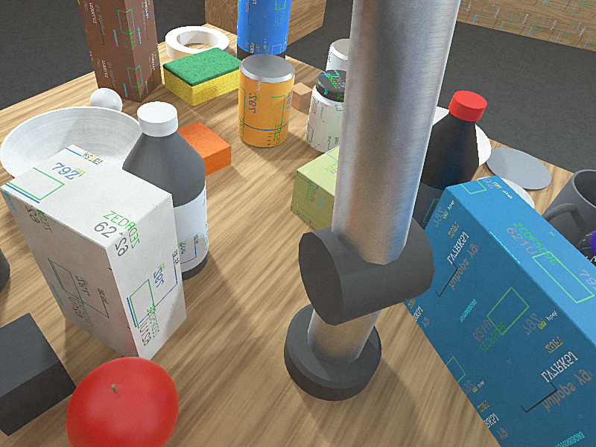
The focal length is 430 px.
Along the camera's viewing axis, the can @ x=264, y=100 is 0.56 m out.
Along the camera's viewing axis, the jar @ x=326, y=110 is 0.58 m out.
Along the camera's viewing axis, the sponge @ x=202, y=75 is 0.66 m out.
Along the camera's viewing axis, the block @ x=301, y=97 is 0.68 m out.
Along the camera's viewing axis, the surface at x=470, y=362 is 0.38 m out.
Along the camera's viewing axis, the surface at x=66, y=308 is 0.38 m out.
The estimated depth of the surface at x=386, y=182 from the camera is 0.24 m.
